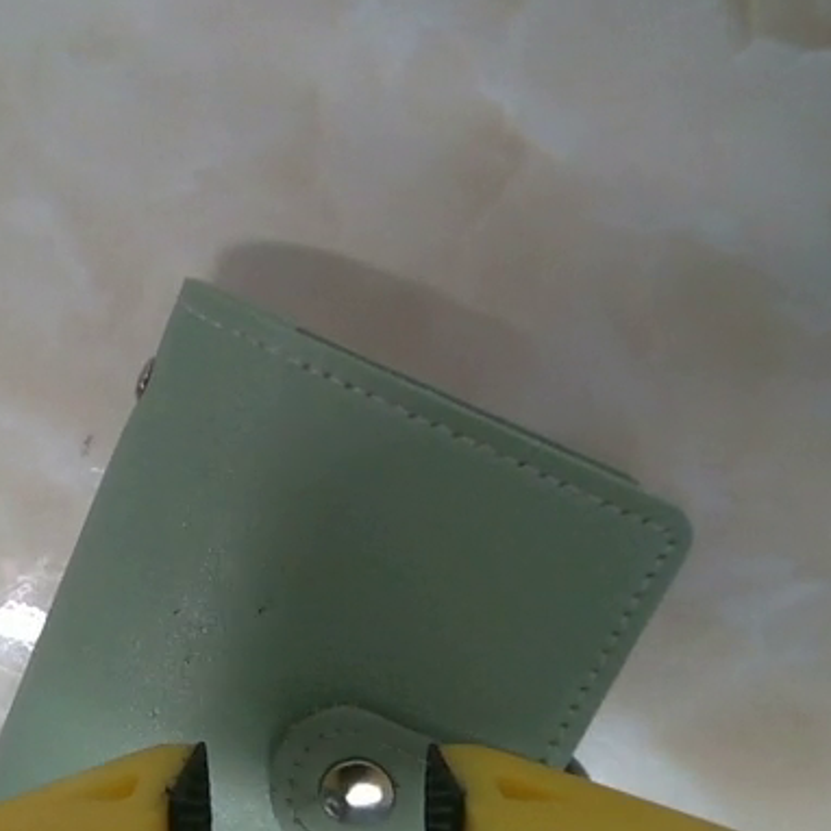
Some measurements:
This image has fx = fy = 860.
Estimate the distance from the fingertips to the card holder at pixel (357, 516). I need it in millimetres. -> 34 millimetres away.
